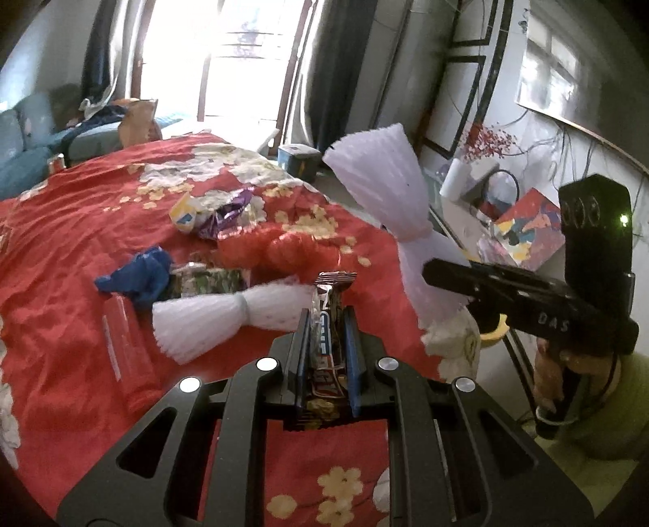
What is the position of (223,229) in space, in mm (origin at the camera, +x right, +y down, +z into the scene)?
(-102, -29, 238)

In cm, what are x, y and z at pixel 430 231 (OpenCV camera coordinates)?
(7.4, -1.8, 16.3)

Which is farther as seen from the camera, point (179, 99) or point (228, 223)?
point (179, 99)

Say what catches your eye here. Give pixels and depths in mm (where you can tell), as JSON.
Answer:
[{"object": "snack bar wrapper", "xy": [325, 349], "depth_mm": 98}, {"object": "red floral bedspread", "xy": [73, 324]}]

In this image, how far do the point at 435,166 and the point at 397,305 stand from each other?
169.2 centimetres

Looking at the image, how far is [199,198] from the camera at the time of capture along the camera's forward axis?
322 mm

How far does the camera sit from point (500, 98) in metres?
0.890

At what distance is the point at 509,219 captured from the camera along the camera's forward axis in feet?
2.689

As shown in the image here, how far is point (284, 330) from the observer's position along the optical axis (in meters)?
0.188

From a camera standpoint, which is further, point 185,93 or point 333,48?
point 185,93

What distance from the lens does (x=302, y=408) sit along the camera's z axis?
0.071m

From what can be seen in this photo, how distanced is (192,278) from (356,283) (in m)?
0.164

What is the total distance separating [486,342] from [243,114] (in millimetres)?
2486

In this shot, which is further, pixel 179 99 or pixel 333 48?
pixel 179 99

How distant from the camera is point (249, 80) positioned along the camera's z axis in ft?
5.914

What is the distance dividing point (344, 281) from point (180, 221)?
8.76 inches

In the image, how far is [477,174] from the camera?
3.456 feet

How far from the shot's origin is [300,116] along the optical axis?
1767 mm
